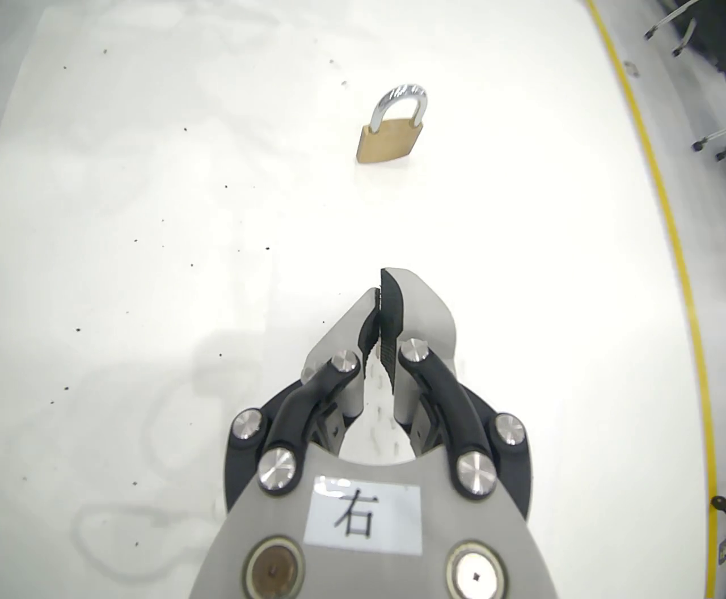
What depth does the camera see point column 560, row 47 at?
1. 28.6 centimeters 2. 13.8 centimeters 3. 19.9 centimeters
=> 1
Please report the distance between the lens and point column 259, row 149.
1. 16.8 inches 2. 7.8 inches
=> 2
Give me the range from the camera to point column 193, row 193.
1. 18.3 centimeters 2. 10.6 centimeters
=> 1
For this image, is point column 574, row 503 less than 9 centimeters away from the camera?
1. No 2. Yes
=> 1
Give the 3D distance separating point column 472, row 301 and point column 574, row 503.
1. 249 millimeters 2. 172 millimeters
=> 2
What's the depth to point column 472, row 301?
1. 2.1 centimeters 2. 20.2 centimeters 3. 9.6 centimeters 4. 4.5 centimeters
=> 2
